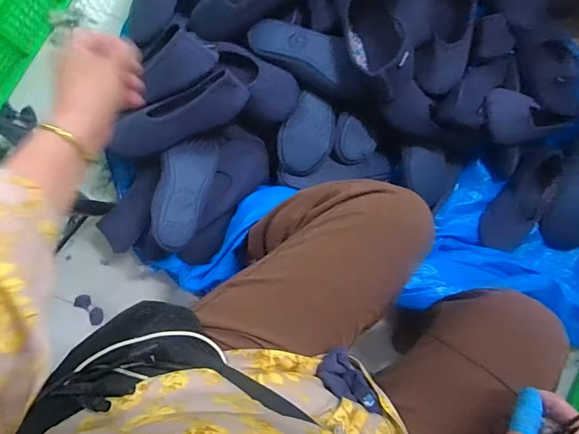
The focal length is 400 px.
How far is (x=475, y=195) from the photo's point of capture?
90.6 centimetres

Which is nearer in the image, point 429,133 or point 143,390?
point 143,390

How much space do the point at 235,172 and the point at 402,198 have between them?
0.396 meters

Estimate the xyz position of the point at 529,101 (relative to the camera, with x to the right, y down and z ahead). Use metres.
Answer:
(0.454, -0.218, 0.791)

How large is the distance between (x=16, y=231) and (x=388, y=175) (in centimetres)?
70.4

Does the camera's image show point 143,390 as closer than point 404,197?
Yes

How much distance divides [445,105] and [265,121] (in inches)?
13.05

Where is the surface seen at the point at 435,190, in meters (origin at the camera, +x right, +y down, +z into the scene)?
(0.305, -0.056, 0.864)

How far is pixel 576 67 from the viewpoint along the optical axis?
32.21 inches

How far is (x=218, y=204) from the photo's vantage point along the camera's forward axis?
0.775 m

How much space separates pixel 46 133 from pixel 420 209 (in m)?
0.388

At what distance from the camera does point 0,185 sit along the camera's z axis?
1.003 feet

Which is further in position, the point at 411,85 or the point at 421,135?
the point at 421,135

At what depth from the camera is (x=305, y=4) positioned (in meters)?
0.736

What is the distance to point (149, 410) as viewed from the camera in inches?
12.52

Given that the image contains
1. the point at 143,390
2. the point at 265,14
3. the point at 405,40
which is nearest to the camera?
the point at 143,390

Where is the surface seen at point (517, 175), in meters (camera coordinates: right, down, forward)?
(0.487, -0.089, 0.891)

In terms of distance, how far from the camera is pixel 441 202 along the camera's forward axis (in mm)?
881

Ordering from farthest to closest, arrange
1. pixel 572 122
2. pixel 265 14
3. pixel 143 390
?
pixel 572 122 → pixel 265 14 → pixel 143 390

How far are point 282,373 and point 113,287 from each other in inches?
24.73

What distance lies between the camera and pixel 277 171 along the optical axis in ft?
2.583

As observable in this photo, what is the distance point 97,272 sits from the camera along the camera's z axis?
34.20 inches

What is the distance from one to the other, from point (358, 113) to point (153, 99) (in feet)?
1.230
